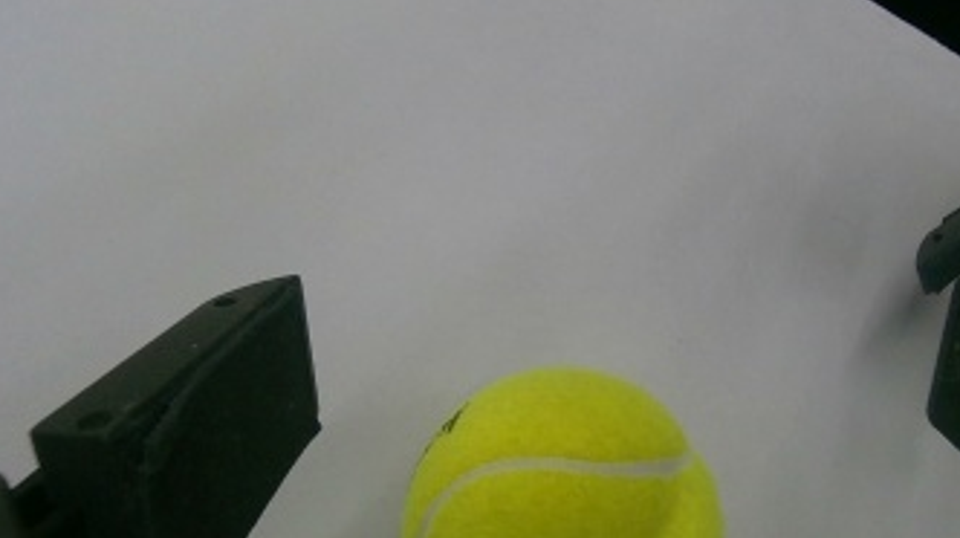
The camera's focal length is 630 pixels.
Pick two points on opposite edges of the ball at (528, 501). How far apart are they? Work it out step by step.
True size ≈ 6.1 cm
Edge pixels: (406, 501), (718, 501)
Apparent size = 718 - 406 = 312 px
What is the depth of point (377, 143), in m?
0.214
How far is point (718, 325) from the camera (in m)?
0.215
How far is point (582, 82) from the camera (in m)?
0.256
